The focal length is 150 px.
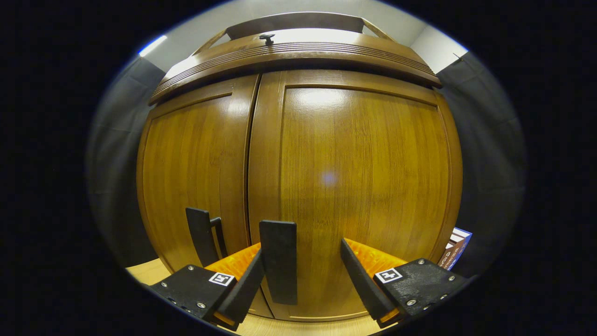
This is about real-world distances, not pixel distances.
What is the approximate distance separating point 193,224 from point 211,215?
3.8cm

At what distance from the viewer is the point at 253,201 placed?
147mm

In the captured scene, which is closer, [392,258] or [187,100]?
[392,258]

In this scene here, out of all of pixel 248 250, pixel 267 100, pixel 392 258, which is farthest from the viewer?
pixel 267 100

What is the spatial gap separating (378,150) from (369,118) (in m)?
0.040

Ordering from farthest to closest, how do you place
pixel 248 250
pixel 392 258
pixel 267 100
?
1. pixel 267 100
2. pixel 248 250
3. pixel 392 258

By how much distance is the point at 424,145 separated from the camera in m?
0.132

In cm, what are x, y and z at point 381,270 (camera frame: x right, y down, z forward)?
(5.7, 7.9, 7.0)

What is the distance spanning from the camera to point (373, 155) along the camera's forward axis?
0.140 m

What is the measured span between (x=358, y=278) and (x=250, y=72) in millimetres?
284

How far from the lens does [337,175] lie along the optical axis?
0.142m

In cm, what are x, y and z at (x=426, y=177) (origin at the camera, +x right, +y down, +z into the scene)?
(15.1, 0.8, 13.1)

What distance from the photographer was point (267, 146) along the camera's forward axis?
0.485 ft

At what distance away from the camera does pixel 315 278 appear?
0.453 ft

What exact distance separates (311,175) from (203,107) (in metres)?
0.183

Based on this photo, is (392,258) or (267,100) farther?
(267,100)

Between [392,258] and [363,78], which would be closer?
[392,258]

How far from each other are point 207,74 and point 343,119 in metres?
0.217

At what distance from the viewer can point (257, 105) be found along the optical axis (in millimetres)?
151

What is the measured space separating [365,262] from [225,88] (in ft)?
0.891

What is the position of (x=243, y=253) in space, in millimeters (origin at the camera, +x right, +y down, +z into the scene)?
(-52, 86, 113)

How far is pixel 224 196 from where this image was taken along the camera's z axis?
0.150 meters

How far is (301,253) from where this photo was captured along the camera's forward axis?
0.467 feet
